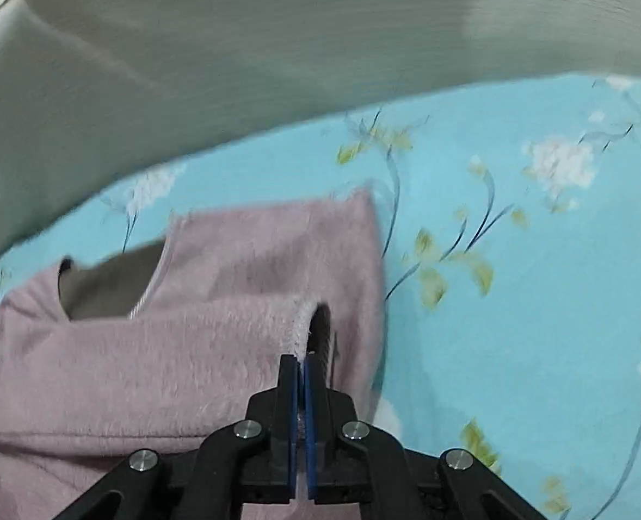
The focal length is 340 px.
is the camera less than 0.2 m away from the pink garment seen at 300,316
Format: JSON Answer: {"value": true}
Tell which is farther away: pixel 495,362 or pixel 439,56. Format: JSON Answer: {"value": "pixel 439,56"}
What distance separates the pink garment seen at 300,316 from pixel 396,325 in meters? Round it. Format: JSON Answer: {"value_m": 0.06}
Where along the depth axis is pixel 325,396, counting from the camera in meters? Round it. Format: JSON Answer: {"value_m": 0.09}
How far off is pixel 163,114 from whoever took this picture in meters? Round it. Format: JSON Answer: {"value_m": 0.31}
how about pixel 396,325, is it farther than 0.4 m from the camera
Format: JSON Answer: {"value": false}
